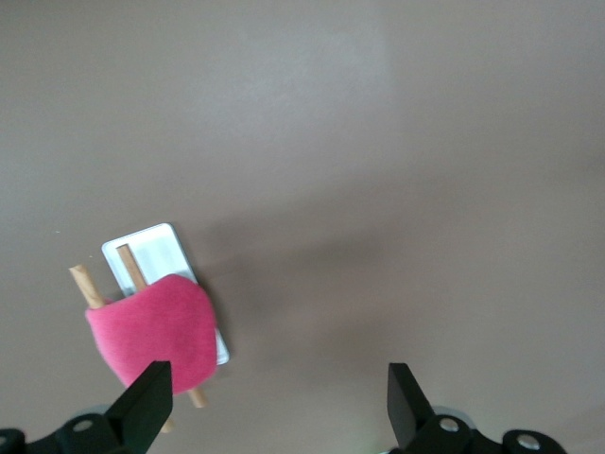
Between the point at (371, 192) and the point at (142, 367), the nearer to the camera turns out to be the point at (142, 367).
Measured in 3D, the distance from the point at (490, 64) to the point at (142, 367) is 597 millimeters.
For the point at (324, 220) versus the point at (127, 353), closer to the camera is the point at (127, 353).
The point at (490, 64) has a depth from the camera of 488 millimeters.
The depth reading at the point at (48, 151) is 493 millimeters.
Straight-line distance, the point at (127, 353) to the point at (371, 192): 378 millimeters.
